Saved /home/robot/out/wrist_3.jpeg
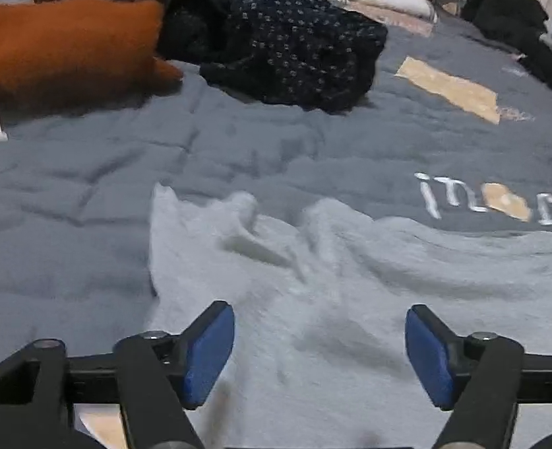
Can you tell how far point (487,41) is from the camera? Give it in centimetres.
130.1 centimeters

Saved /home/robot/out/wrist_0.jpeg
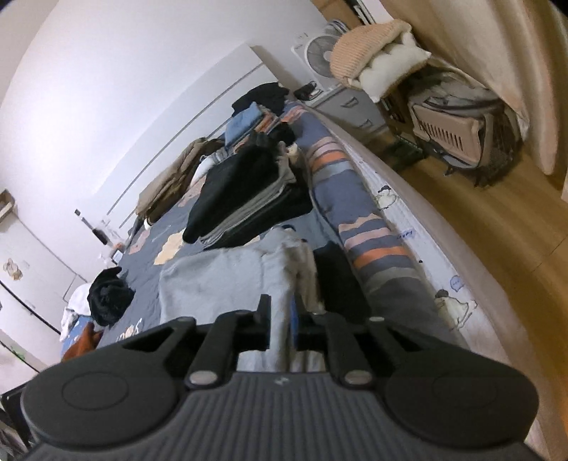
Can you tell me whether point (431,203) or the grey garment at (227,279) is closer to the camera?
the grey garment at (227,279)

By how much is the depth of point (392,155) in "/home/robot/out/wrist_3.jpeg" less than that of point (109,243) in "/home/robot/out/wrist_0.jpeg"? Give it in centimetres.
165.0 centimeters

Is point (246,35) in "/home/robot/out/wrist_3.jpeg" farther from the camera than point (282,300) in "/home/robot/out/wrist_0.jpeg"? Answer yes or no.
yes

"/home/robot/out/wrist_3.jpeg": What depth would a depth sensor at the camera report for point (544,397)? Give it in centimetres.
8.9 centimeters

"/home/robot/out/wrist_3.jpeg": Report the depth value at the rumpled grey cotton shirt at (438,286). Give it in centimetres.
29.3 centimeters

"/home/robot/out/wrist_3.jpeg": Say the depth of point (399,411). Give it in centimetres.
21.3 centimeters

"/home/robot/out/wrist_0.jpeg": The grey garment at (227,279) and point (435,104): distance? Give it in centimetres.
89.1 centimeters

